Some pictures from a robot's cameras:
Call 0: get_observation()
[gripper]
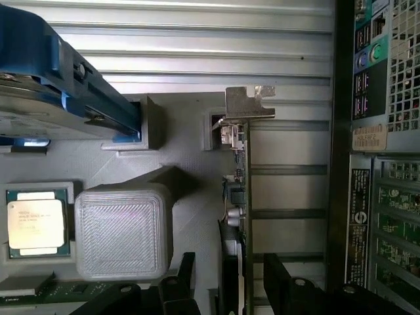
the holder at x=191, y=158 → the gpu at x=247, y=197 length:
87 millimeters.
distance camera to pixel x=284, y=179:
223 millimeters.
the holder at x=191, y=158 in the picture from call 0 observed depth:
215 millimeters.
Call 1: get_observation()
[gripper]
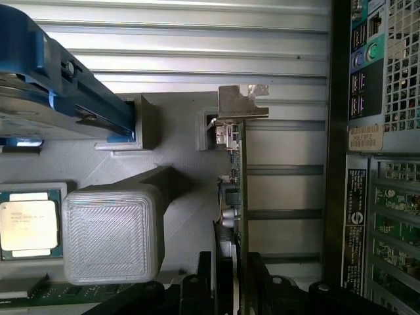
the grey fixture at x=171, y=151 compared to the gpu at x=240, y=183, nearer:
The gpu.
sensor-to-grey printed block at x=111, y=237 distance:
74 millimeters.
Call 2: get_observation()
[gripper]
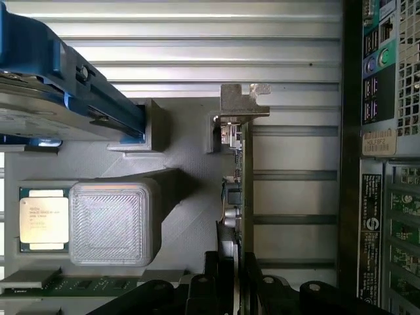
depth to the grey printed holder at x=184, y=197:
217 millimeters.
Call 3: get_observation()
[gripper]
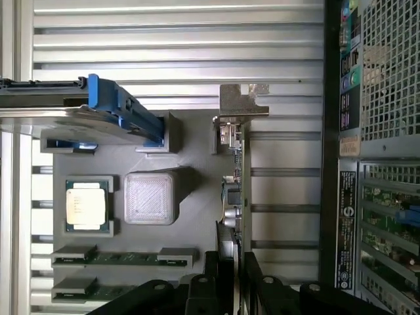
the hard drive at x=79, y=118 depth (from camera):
130 millimeters.
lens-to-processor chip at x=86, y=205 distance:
255 millimeters.
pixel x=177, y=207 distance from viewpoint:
143 millimeters.
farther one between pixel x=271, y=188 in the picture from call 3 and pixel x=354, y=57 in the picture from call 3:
Pixel x=271, y=188 in the picture from call 3.
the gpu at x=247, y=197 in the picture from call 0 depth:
139 millimeters.
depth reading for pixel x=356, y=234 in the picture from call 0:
209 millimeters.
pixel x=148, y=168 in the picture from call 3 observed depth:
271 millimeters.
